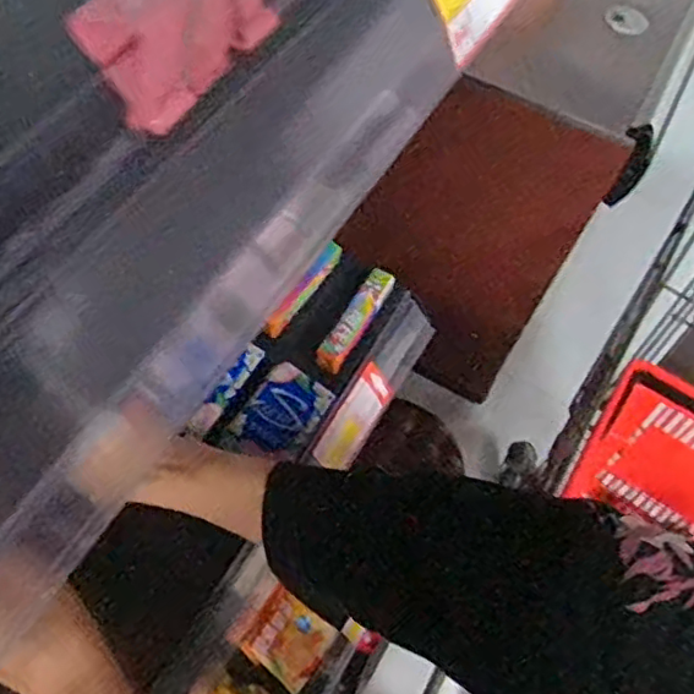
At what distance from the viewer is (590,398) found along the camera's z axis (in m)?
1.040

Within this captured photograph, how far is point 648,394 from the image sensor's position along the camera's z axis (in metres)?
0.989

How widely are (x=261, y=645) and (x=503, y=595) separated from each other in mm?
645

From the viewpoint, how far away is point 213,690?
880mm

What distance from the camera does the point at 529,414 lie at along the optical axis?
1.581 metres

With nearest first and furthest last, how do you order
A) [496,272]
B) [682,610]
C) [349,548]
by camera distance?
[682,610], [349,548], [496,272]

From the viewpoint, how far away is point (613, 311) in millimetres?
1487

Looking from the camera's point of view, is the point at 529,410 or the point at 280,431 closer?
the point at 280,431

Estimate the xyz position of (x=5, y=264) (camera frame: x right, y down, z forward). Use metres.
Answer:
(-0.095, -0.023, 0.189)

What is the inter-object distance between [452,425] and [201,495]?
1.239 m

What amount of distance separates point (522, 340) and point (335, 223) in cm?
139.4

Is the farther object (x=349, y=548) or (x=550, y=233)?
(x=550, y=233)

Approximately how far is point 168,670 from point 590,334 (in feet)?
3.521

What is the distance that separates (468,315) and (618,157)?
54.1 cm

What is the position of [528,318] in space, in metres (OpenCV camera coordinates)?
(0.379, -0.059, 1.501)

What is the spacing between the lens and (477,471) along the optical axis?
156.0 cm

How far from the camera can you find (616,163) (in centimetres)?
106.7

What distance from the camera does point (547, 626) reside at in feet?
1.150

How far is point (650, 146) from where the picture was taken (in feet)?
3.288

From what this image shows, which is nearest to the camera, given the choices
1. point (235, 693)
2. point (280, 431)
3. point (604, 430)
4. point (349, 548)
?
point (349, 548)

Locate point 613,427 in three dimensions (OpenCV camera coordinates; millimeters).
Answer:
(392, 119, 1062)

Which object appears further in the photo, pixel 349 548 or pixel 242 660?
pixel 242 660
